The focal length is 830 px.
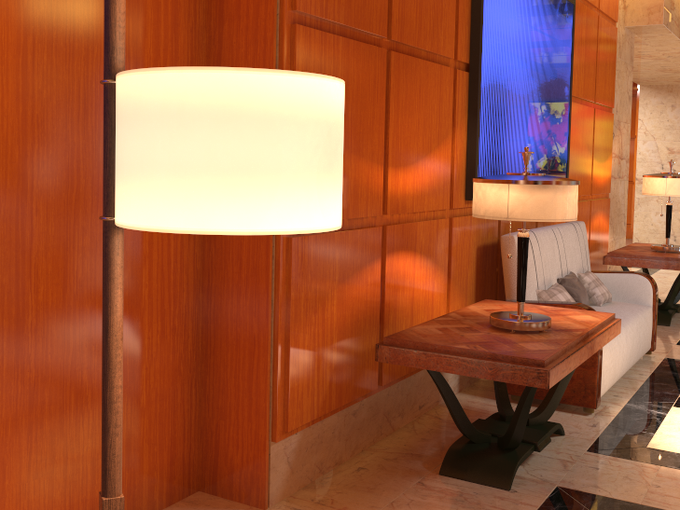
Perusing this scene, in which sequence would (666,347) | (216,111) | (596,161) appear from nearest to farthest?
(216,111), (666,347), (596,161)

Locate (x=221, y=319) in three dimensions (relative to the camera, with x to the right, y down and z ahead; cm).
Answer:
(-46, 25, 323)

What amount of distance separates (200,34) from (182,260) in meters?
0.87

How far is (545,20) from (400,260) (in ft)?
8.26

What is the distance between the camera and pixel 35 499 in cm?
263

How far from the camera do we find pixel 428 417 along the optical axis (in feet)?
14.5

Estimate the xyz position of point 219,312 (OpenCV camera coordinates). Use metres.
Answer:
(-0.47, 0.22, 3.23)

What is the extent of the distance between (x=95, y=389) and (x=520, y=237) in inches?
75.4

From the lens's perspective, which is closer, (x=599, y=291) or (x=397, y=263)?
(x=397, y=263)

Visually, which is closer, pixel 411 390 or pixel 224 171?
pixel 224 171

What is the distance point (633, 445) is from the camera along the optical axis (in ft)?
13.4

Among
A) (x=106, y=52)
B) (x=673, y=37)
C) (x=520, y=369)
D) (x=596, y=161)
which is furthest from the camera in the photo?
(x=673, y=37)

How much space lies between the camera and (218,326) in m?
3.23

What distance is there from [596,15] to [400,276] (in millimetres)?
4158

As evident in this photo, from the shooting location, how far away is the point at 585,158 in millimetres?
6977

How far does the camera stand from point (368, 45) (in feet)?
11.6

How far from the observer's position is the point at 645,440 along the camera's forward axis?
13.6 feet

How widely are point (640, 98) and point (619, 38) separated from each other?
6.43 meters

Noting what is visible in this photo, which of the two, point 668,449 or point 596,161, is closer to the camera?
point 668,449

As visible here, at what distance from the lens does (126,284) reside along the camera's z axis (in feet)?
9.50

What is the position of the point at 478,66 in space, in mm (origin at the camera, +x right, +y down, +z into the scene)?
(761, -1040, 4536)

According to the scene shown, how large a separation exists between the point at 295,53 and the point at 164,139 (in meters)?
2.18

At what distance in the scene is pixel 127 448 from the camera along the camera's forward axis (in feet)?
9.75
